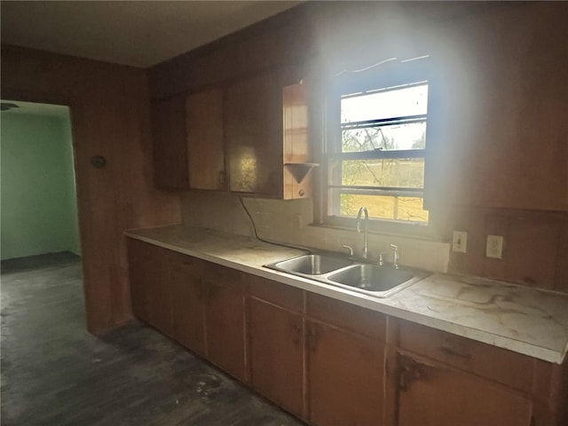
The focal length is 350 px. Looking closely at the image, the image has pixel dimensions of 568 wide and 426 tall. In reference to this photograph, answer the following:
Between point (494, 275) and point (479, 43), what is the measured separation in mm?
1090

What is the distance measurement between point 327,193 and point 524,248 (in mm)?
1221

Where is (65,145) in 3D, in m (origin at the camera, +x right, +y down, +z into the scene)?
(-3.82, -1.17, 6.20)

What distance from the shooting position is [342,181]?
2475 mm

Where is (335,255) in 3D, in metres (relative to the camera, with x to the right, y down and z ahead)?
(0.34, 0.28, 2.36)

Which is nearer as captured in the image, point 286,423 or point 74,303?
point 286,423

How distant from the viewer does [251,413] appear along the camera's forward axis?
215 cm

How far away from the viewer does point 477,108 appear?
1645 millimetres

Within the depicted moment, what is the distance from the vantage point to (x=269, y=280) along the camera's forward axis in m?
2.07

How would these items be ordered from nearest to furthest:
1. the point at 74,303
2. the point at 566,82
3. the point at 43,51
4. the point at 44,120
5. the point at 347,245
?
the point at 566,82, the point at 347,245, the point at 43,51, the point at 74,303, the point at 44,120

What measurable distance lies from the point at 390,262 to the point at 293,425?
1.10 metres

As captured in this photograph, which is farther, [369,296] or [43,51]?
[43,51]

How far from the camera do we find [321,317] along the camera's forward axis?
1.83 metres

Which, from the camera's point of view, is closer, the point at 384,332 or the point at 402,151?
the point at 384,332

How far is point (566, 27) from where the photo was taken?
1.39 m

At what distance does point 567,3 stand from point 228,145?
80.6 inches

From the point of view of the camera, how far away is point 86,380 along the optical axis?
251 centimetres

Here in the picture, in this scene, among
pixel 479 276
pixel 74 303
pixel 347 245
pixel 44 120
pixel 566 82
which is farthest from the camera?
pixel 44 120

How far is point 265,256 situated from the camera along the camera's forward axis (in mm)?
2375

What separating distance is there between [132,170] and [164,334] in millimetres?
1567

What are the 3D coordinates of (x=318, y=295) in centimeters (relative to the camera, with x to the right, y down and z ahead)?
(18, 43, 183)

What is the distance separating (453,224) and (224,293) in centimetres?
149

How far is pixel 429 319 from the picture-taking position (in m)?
1.39
